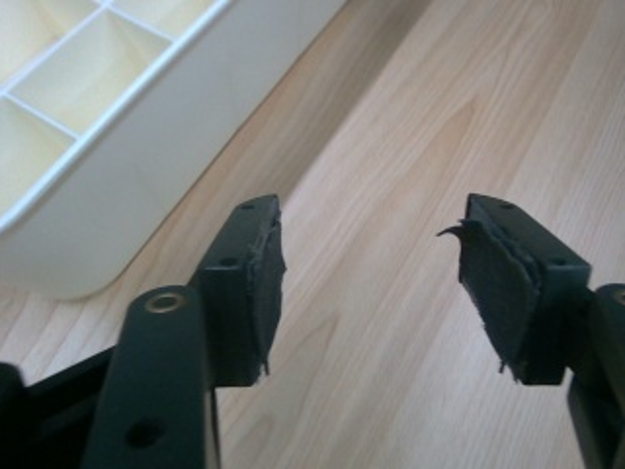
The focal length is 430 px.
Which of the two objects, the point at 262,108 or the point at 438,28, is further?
the point at 438,28

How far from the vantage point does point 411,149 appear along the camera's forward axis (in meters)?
0.22

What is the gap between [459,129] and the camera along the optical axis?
8.85 inches

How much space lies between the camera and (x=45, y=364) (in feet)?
0.59

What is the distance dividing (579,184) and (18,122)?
25.9 cm

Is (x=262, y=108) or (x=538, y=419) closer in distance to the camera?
(x=538, y=419)

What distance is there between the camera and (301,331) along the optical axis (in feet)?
0.61

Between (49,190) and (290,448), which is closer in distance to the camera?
(49,190)

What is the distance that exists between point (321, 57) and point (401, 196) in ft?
0.32

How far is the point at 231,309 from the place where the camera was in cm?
8.1

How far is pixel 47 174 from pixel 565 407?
209 millimetres

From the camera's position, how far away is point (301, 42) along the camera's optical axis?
0.23m

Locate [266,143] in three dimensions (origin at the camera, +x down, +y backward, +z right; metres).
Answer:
(-0.047, -0.221, -0.023)

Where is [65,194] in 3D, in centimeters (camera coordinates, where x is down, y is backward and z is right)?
(-1.2, -13.3, -7.4)

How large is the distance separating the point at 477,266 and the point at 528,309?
2.3 cm

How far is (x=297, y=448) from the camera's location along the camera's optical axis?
0.550 ft

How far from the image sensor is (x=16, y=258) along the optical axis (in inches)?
5.34
